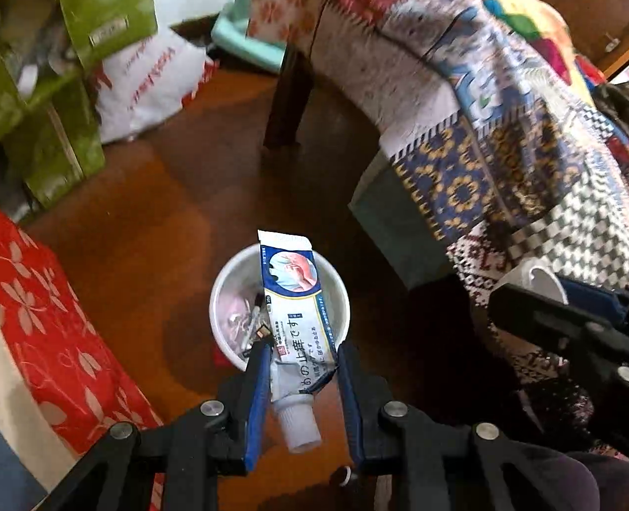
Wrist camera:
Depth of the point at (x=77, y=344) from the viewer?
(a) 13 in (b) 34 in (c) 57 in (d) 21 in
a
what is distance of the point at (x=280, y=482) to the camera
(a) 9 in (b) 18 in
b
Looking at this photo, what's the depth of the point at (x=393, y=149)?
(a) 22 in (b) 44 in (c) 87 in (d) 11 in
d
Which lies at a shorter distance from the camera: the point at (x=385, y=52) or the point at (x=152, y=108)?
(a) the point at (x=385, y=52) (b) the point at (x=152, y=108)
a
If I'm looking through this camera, how far away is the point at (x=345, y=279)?
(a) 25 in (b) 15 in
a
Give me the range from the camera to the point at (x=129, y=116).
(a) 22 in (b) 12 in
a
